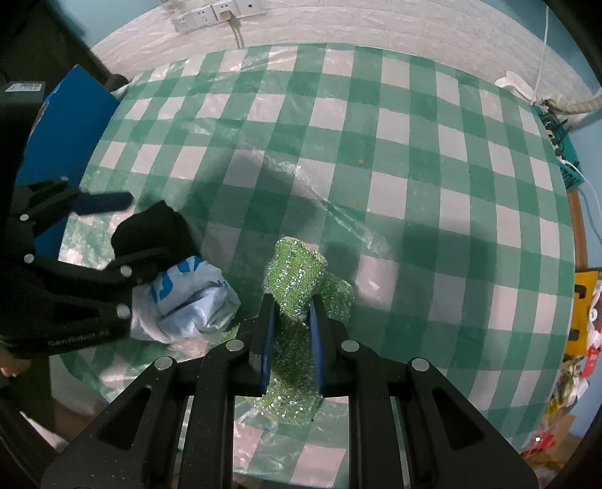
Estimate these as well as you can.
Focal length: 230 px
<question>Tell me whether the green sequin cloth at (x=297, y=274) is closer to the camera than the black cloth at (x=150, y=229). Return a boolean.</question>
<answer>true</answer>
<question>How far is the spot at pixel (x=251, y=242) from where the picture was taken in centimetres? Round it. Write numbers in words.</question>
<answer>seventeen centimetres</answer>
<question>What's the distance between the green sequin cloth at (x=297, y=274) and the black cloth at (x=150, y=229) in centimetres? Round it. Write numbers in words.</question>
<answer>eleven centimetres</answer>
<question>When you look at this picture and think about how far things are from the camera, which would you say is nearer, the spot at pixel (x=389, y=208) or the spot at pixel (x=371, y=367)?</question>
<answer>the spot at pixel (x=371, y=367)</answer>
